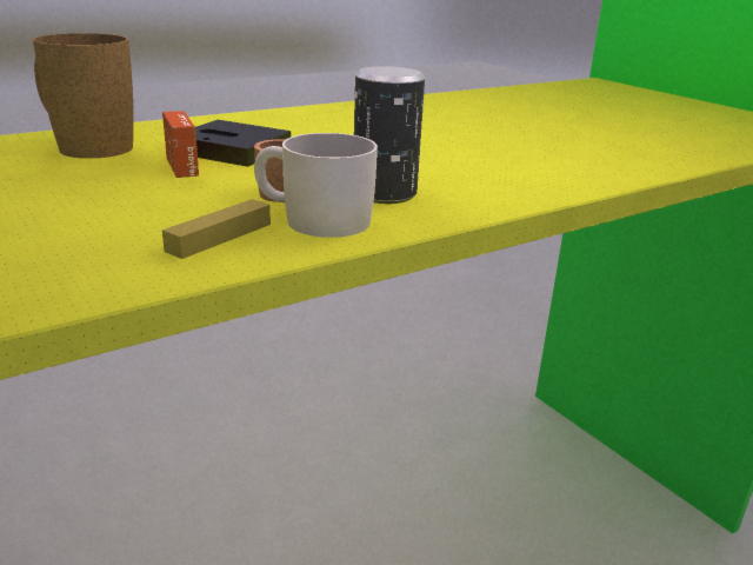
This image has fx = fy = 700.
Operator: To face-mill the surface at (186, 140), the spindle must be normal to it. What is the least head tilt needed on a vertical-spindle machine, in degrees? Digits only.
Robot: 90
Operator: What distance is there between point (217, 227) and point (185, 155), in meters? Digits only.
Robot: 0.19
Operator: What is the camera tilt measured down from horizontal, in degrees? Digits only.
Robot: 26
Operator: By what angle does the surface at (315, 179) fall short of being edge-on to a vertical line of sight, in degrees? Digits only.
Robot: 1
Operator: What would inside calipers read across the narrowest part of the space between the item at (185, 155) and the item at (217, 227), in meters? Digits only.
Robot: 0.14
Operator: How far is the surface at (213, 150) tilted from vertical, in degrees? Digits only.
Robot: 1
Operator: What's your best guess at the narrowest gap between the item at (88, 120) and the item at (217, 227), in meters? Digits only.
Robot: 0.25
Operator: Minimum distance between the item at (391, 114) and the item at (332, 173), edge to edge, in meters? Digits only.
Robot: 0.02
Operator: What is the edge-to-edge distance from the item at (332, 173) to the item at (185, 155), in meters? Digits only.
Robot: 0.12
